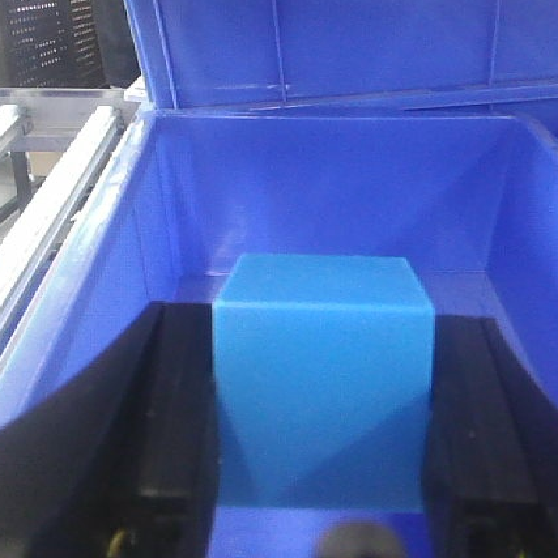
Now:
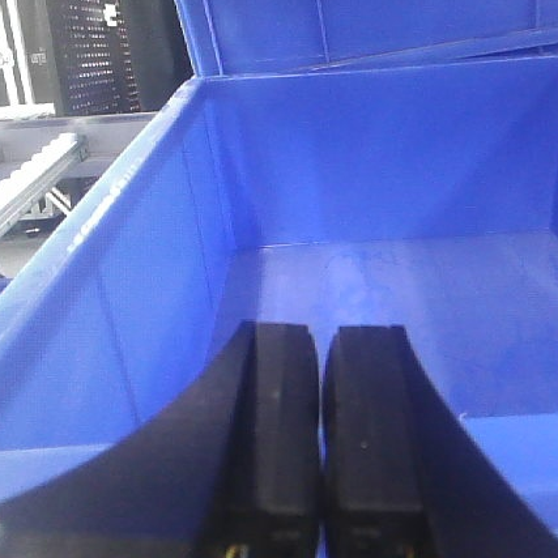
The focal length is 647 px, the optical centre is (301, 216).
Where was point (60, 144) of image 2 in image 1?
[1, 119]
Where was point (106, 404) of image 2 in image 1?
hidden
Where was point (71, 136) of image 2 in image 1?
[13, 109]
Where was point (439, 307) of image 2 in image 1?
hidden
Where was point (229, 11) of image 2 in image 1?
[186, 42]
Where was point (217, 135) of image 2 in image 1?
[169, 168]
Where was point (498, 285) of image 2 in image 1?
hidden
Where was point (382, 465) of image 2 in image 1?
on the gripper
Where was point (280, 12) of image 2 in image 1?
[239, 47]
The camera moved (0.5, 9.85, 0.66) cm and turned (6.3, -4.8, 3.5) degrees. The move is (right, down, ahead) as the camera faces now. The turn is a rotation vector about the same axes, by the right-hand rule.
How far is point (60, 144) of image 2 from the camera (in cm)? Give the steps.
In image 1: (1, 119)
Lens distortion: small
Corrected for the turn = (1, 119) rotated by (-6.3, 4.8, -3.5) degrees = (64, 209)
Shift in y = 209 − 144 = 65 px
Pixels from centre = 209 − 216 = -7 px
Depth = (focal length × move down − pixels from centre × move ahead) / shift = (647 × 9.85 − (-7) × 0.66) / 65 = (6372.95 − (-4.62)) / 65 = 6377.57 / 65 = 98.1 cm
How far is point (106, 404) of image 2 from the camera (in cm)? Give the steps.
In image 1: hidden, so can't triangulate
Depth ≈ 28.1 cm
